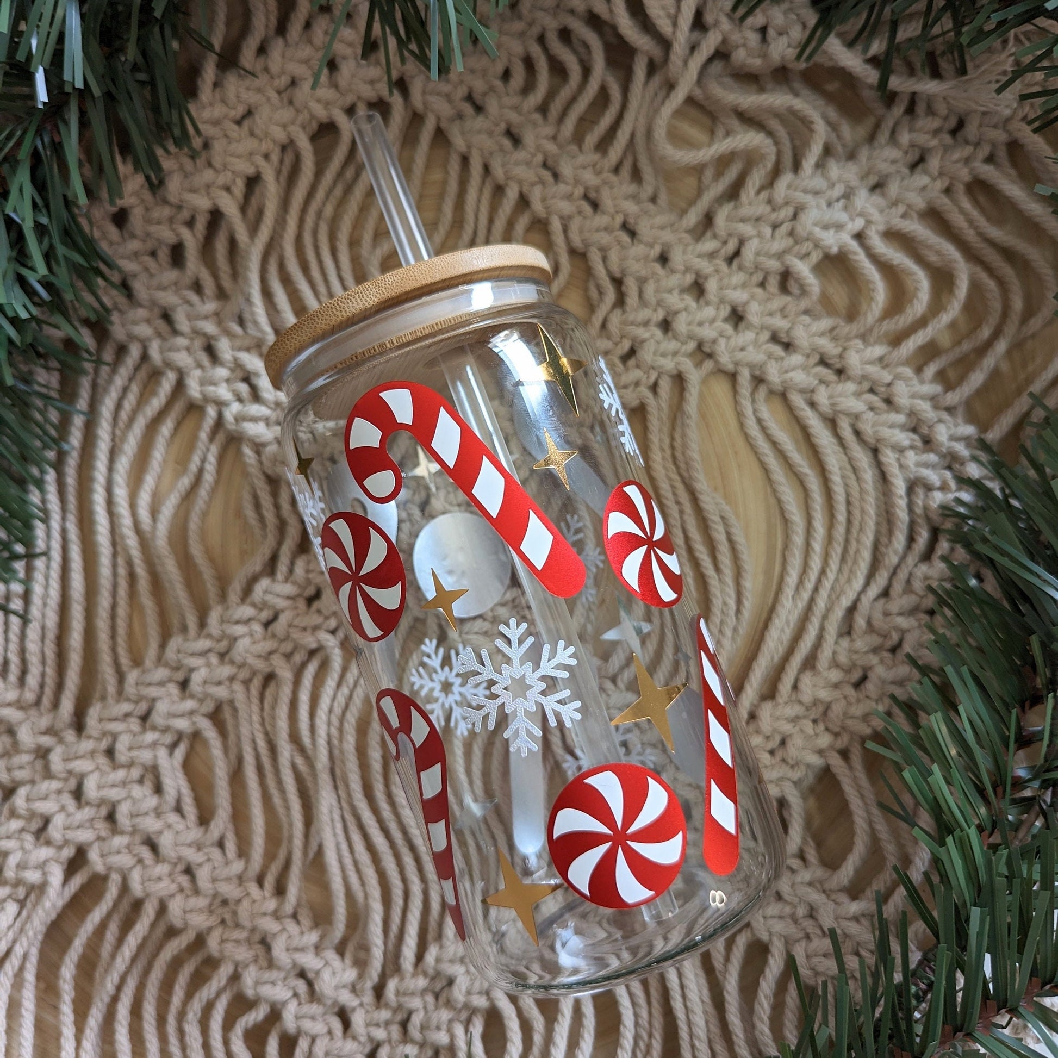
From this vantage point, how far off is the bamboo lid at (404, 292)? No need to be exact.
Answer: Roughly 25 centimeters from the viewpoint.
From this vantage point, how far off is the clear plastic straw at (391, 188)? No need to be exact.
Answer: Roughly 28 centimeters from the viewpoint.
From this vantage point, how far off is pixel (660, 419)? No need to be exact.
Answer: Roughly 31 centimeters from the viewpoint.
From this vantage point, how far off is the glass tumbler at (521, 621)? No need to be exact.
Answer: Roughly 26 centimeters from the viewpoint.
